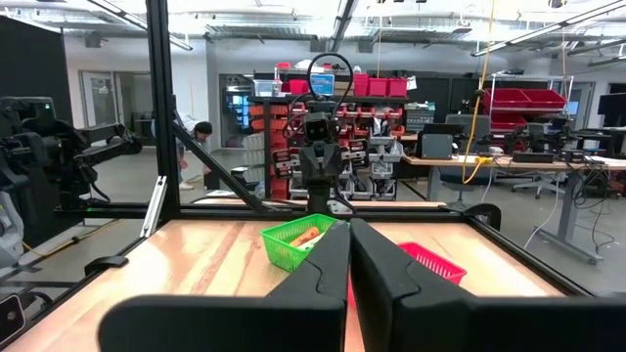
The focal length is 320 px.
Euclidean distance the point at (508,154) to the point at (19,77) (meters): 3.48
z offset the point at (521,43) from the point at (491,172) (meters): 2.16
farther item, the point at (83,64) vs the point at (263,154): point at (83,64)
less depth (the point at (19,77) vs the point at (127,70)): point at (19,77)
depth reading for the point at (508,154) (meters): 2.43
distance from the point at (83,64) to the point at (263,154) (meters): 3.80
